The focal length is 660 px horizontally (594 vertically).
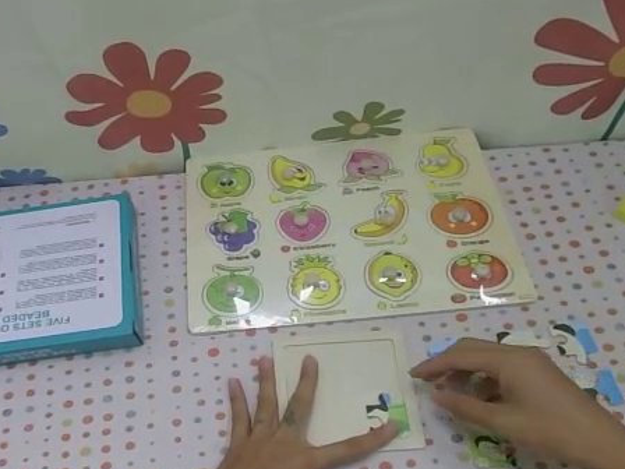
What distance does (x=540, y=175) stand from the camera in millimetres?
669

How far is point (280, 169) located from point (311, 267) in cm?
13.3

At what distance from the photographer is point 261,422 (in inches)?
19.84

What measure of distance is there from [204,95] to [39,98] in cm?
14.8

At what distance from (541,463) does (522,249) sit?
205mm

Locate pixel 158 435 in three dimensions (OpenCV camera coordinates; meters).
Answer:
(-0.124, 0.179, 0.520)

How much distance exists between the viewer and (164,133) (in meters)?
0.653

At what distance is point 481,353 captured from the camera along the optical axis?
0.469m

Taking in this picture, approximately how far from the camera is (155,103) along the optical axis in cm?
61.2

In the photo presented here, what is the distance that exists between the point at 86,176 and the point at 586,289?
0.497m

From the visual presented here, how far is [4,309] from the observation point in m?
0.556

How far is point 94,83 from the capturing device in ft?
1.888

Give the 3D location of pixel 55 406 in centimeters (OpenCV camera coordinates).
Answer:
(-21.7, 16.1, 53.8)

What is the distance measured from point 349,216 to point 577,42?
9.90 inches

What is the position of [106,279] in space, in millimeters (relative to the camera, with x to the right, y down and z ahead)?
(-183, 44, 572)

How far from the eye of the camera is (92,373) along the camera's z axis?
553 millimetres

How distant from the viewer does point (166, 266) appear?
62.0 centimetres
